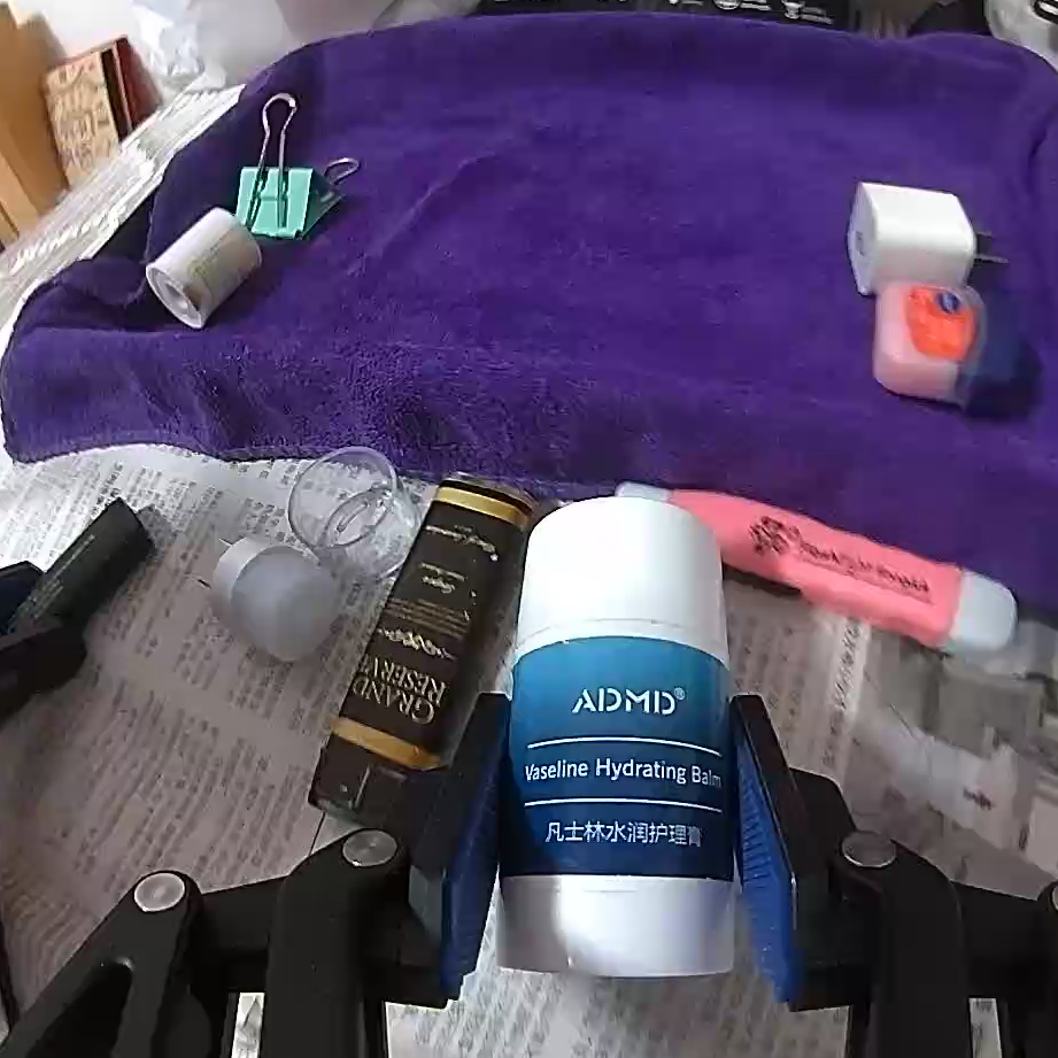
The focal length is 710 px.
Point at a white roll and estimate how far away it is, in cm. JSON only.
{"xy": [213, 259], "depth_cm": 18.8}
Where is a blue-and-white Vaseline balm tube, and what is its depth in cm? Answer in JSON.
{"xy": [620, 828], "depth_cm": 8.8}
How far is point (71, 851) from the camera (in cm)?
11.8
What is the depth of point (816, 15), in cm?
28.1
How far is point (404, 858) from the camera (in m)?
0.073
